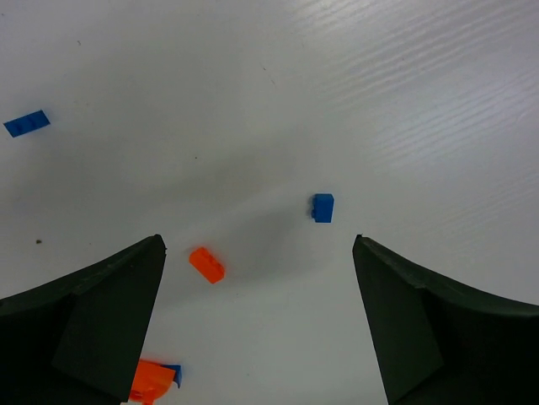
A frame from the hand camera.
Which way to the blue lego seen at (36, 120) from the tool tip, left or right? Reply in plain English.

Looks like left.

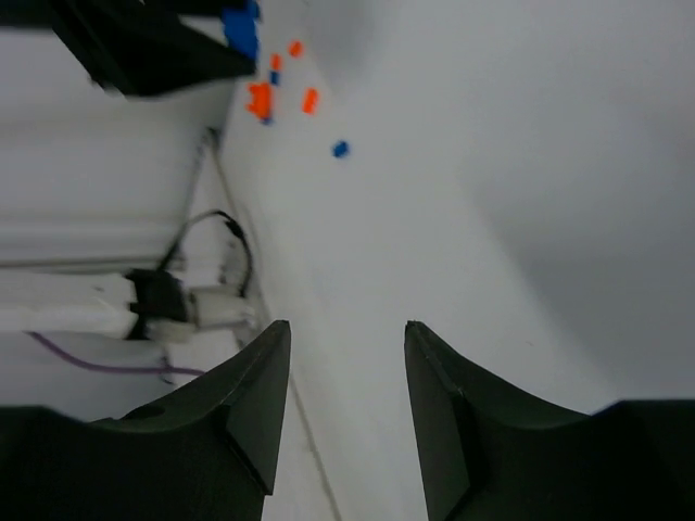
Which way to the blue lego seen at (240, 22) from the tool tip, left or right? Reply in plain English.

Looks like left.

